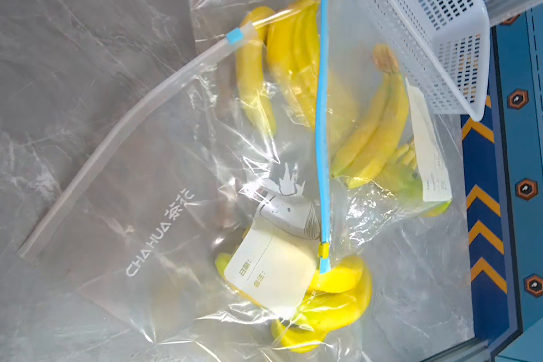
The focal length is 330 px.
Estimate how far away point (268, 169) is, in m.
0.353
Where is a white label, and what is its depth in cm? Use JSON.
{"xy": [271, 267], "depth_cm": 28.7}
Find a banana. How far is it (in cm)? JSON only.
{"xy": [380, 148], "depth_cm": 39.0}
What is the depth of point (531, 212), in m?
0.732
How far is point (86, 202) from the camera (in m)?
0.274
